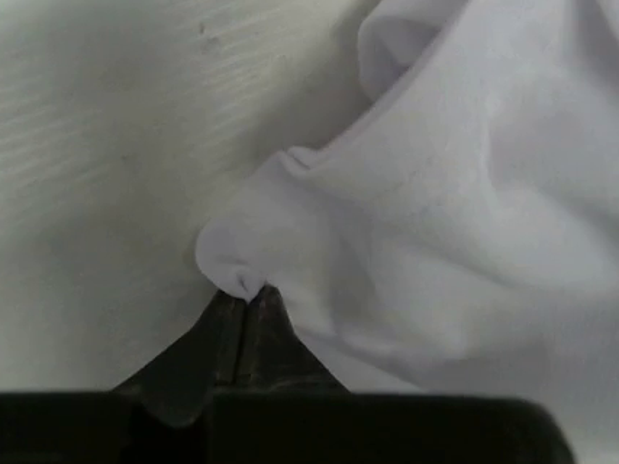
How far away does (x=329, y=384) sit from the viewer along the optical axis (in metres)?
0.084

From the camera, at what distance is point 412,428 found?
0.111ft

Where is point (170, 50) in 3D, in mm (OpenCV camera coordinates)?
(-30, -39, 119)

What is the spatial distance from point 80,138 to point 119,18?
2.6 centimetres

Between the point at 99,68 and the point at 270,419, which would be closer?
the point at 270,419

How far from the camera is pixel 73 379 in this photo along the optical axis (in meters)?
0.142

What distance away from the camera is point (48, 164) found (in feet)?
0.391

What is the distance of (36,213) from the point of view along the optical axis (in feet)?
0.401

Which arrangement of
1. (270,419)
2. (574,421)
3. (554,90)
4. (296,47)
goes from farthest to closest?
(574,421) > (296,47) > (554,90) > (270,419)

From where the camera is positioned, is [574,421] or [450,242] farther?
[574,421]

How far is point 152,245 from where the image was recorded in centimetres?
13.5

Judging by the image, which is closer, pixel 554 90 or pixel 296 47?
pixel 554 90

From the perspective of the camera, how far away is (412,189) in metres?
0.113

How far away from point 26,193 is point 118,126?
25 millimetres

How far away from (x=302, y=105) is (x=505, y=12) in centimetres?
5.0

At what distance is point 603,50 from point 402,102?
0.035 meters

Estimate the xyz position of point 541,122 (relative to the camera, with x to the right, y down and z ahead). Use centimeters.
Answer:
(4.3, -2.1, 11.0)

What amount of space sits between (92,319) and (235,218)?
4.4cm

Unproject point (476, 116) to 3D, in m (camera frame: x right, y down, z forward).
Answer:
(0.031, -0.021, 0.108)

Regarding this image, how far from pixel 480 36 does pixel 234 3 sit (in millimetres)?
51

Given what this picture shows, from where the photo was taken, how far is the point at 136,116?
0.400ft

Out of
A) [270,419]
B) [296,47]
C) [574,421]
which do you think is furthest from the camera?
[574,421]

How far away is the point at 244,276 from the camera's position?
13.9 cm
